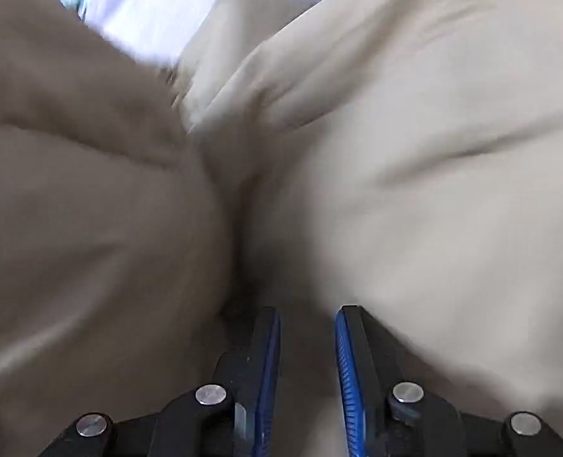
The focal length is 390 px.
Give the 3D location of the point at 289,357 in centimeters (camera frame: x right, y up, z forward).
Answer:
(0.2, -4.3, 12.8)

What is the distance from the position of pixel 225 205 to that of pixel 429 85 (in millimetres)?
84

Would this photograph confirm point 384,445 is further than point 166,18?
No

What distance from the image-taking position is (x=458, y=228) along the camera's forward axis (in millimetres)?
106

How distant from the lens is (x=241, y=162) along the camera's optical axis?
0.149m

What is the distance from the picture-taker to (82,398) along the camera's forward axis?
0.087m

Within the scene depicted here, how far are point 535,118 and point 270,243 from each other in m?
0.098

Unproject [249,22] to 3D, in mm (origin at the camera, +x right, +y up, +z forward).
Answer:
(-21, 123, 215)

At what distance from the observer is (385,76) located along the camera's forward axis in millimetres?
128

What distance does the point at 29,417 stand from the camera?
7.4 centimetres

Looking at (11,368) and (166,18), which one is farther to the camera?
(166,18)

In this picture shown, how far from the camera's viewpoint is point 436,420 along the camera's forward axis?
0.064 m

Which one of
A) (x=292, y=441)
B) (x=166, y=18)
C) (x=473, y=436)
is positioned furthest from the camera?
(x=166, y=18)

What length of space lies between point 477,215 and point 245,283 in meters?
0.085

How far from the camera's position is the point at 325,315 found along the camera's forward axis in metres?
0.124

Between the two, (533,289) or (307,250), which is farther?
(307,250)

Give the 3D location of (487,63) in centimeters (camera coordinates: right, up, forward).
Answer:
(6.7, 5.4, 10.9)

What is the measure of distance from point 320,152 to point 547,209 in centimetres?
7.7

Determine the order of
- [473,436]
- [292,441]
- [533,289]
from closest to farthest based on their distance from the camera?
[473,436] < [533,289] < [292,441]

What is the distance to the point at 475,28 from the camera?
115 millimetres

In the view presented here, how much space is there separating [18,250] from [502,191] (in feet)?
0.424

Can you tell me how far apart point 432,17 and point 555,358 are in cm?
12.2

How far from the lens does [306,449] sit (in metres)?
0.116
